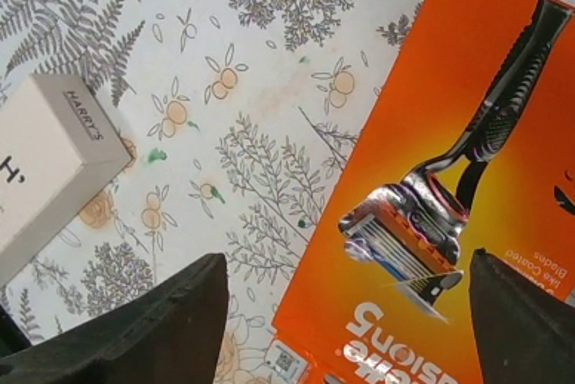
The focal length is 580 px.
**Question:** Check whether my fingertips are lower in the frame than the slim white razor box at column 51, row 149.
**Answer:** Yes.

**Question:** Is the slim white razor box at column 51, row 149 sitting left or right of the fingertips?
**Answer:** From what I can see, left.

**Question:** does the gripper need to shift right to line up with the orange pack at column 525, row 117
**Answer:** Yes.

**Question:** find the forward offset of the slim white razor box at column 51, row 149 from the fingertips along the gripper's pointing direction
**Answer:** Still 12.0 centimetres.

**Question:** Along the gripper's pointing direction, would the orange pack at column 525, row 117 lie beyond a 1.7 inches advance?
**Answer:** Yes.

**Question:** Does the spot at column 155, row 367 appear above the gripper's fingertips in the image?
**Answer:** No.

